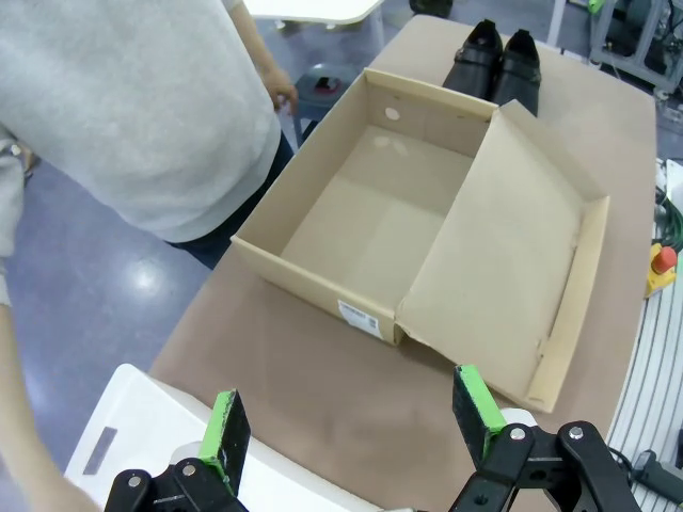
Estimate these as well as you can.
**If I'm looking through this camera, how far away is the grey sweatshirt at x=129, y=96 (metres)? Roughly is fine. Answer in JSON.**
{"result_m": 0.36}

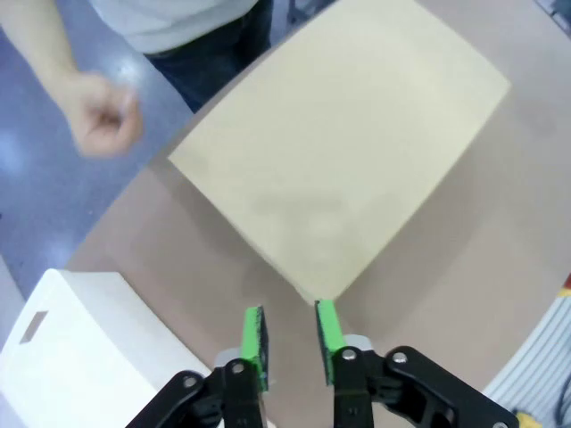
**If I'm looking through this camera, how far away is the tan slab at x=343, y=152 (metres)? Roughly is fine. Answer in JSON.**
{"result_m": 0.29}

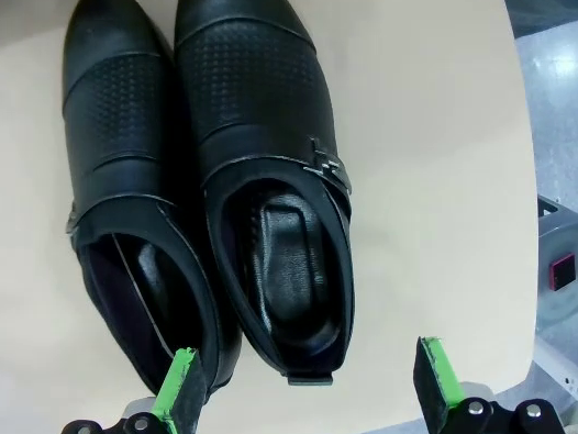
**If I'm looking through this camera, how far away is the table at x=433, y=169 (metres)? Roughly is fine. Answer in JSON.**
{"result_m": 0.26}

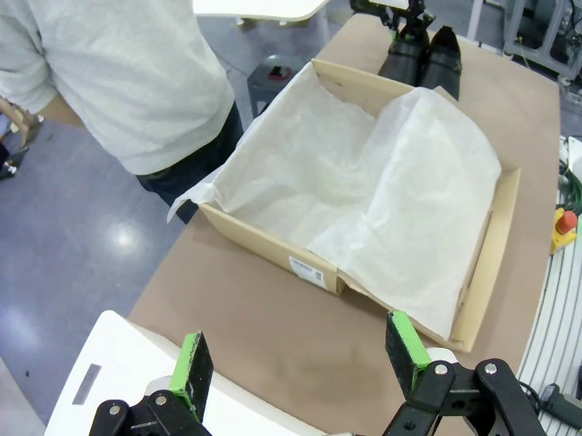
**If I'm looking through this camera, how far away is pixel x=181, y=274 (metres)? Roughly is fine. Answer in JSON.**
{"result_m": 0.51}

